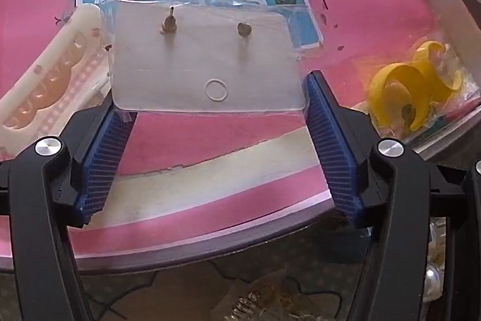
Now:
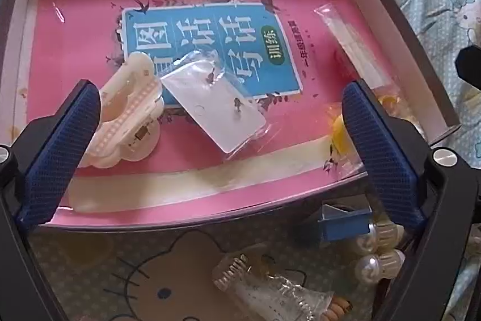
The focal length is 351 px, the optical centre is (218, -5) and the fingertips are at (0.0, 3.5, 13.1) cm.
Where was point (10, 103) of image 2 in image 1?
out of view
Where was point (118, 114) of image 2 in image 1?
[58, 96]
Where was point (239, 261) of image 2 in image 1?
[246, 301]
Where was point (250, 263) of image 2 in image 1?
[264, 301]
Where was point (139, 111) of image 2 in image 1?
[86, 88]
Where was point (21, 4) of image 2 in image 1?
out of view
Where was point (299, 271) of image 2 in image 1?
[332, 293]
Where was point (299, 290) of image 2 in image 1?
out of view
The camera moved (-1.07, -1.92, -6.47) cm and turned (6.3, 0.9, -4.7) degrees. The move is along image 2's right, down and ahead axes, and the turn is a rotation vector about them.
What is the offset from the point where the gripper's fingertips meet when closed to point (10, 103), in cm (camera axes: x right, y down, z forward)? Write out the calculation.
Match in image 1: out of view, so can't triangulate
Estimated depth ≈ 18.2 cm
Right of the camera ≈ -12.9 cm
Down from the camera ≈ 6.6 cm
From the fingertips = (right, down, depth) - fingertips = (-12.9, 6.6, 18.2) - (0.0, 3.5, 13.1) = (-12.9, 3.1, 5.1) cm
If I closed now, would that point be between the fingertips? no
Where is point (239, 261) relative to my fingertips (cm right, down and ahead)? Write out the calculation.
Match in image 1: (246, 301)
Lens distortion: too large to triangulate
Estimated depth ≈ 13.9 cm
Right of the camera ≈ 1.0 cm
Down from the camera ≈ 13.3 cm
From the fingertips = (right, down, depth) - fingertips = (1.0, 13.3, 13.9) - (0.0, 3.5, 13.1) = (1.0, 9.8, 0.8) cm
If I closed now, would that point be between the fingertips? no
